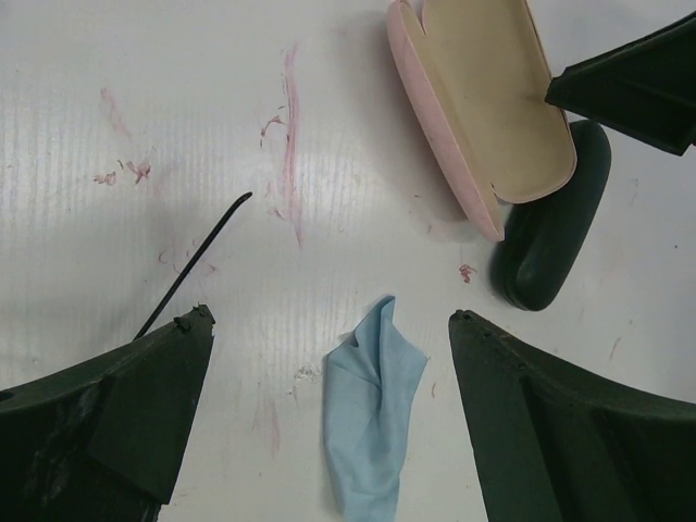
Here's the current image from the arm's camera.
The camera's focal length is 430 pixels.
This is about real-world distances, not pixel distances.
What's the straight distance from point x=426, y=92 over to point x=517, y=383? Use a full sentence. Point x=426, y=92 and point x=517, y=383 are 18.7 cm apart.
Let me check the distance from point x=394, y=110 to point x=376, y=91. Use a full sentence. The 3D distance between point x=394, y=110 and point x=376, y=91 comes to 1.7 cm.
Can you tell how far point x=394, y=110 is from the camera? Use a full sentence. From the lens, point x=394, y=110 is about 27.6 cm away.
what is distance between point x=534, y=451 and point x=425, y=247
Use a full sentence. Going straight from point x=534, y=451 to point x=425, y=247 covers 22.3 cm.
Point x=534, y=451 vs point x=454, y=399: is the first one nearer the camera? Yes
Which of these is closer to the viewer: point x=517, y=383 or point x=376, y=91? Use a full sentence. Of point x=517, y=383 and point x=376, y=91, the camera is closer to point x=517, y=383.
